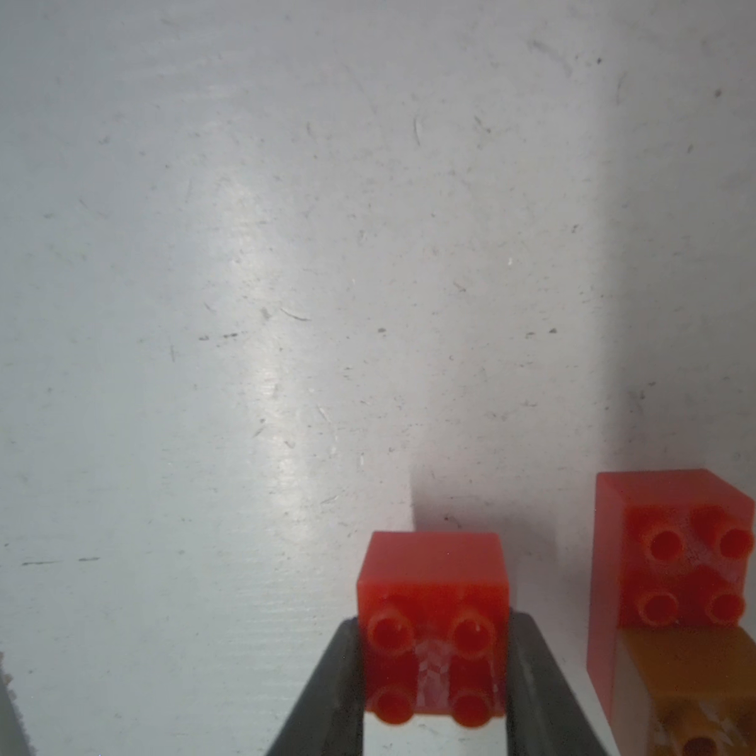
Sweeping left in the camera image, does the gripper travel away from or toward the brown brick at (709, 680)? away from
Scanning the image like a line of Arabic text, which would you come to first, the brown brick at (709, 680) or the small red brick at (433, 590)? the brown brick
